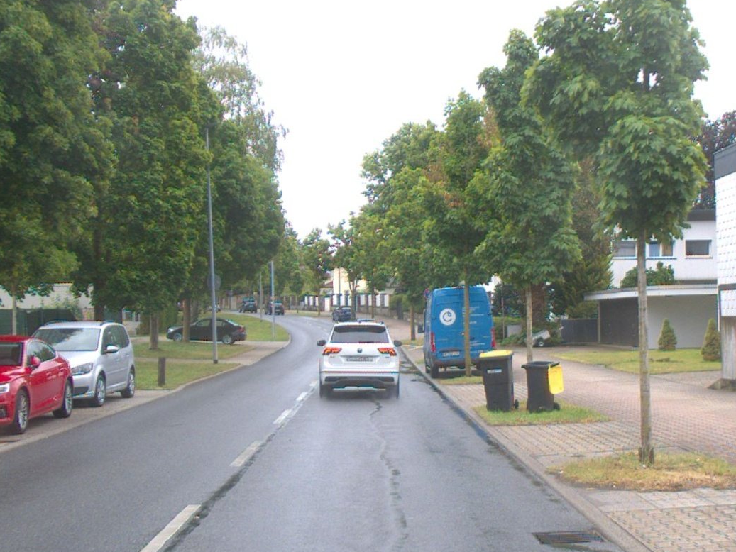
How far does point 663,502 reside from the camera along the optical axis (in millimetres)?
9958

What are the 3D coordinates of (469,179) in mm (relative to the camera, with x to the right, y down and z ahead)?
(2859, -2577, 32224)

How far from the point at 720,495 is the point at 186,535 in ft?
15.7

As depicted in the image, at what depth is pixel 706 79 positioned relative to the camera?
12171mm

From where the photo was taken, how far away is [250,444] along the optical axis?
15.6 meters

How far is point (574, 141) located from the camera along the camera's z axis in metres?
12.2

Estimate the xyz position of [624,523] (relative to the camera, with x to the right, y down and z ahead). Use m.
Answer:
(2.02, 1.86, 8.90)

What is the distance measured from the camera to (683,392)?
77.0 ft

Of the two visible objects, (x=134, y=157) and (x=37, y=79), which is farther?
(x=134, y=157)

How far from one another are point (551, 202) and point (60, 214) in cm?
840

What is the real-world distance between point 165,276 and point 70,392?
68.1 feet

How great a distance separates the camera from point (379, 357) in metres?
24.9

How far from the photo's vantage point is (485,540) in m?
8.51

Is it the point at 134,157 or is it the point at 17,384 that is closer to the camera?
the point at 17,384

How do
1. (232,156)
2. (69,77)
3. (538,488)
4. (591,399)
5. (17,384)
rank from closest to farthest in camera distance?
(538,488)
(17,384)
(69,77)
(591,399)
(232,156)

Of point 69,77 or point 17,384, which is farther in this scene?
point 69,77

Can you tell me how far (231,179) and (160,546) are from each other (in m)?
43.3

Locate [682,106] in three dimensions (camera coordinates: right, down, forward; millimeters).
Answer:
(3158, -1619, 11515)

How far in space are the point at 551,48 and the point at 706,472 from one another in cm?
444

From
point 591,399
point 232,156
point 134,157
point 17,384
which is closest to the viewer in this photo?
point 17,384

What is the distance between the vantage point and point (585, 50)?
1175cm

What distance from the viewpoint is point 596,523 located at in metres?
9.13

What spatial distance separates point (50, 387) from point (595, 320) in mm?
45585
